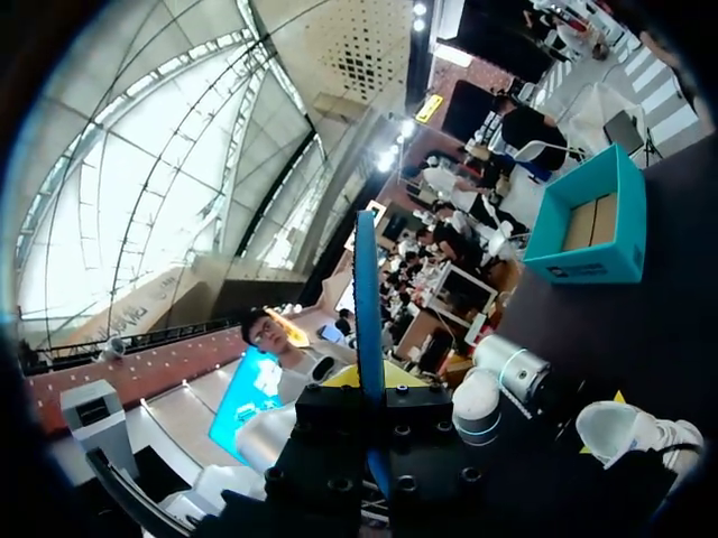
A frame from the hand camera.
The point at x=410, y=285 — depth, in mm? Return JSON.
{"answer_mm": 3800}
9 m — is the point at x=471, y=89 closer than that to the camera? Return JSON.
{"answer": true}
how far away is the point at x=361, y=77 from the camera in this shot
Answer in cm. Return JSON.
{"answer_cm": 423.3}
